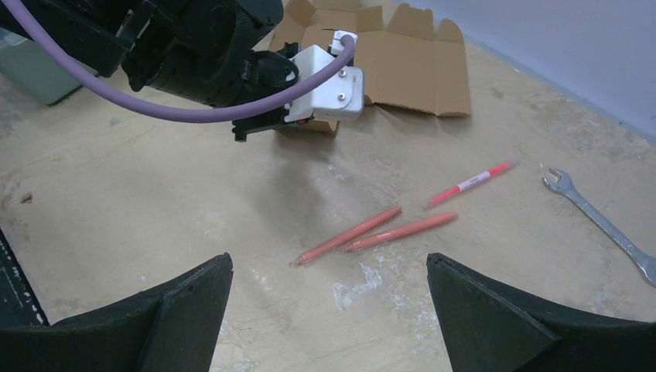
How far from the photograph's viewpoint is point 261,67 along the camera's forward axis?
301 millimetres

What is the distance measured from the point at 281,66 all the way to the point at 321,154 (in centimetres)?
16.6

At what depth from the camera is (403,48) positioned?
0.57 meters

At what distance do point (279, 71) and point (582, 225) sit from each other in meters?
0.40

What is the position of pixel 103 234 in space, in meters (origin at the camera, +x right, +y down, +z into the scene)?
(-0.281, 0.053, 0.405)

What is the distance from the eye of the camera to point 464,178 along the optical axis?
44.0cm

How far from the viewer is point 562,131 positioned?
0.48 metres

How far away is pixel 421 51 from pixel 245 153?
34.0 centimetres

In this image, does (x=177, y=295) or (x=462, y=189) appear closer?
(x=177, y=295)

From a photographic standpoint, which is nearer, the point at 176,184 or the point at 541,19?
the point at 176,184

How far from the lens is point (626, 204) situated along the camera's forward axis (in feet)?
1.38

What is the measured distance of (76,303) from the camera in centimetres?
36.5

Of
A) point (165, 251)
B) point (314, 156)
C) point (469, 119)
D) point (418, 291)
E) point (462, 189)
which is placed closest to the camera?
point (418, 291)

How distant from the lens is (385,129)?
48.0 cm

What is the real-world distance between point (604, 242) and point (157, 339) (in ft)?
1.58

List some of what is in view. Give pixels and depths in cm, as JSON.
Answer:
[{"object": "metal wrench", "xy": [599, 221], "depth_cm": 40.4}]

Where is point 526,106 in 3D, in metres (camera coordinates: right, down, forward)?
(0.289, -0.126, 0.501)

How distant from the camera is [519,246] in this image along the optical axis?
393 millimetres
